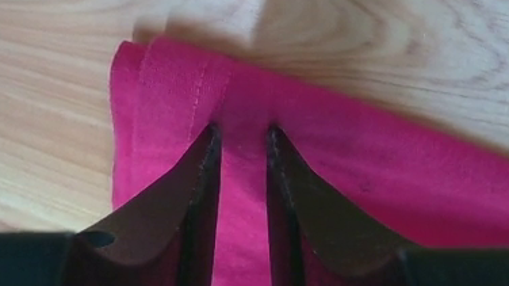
Before grasping the pink cloth at x=440, y=189, does the gripper need to go left?
[A] Yes
[B] No
B
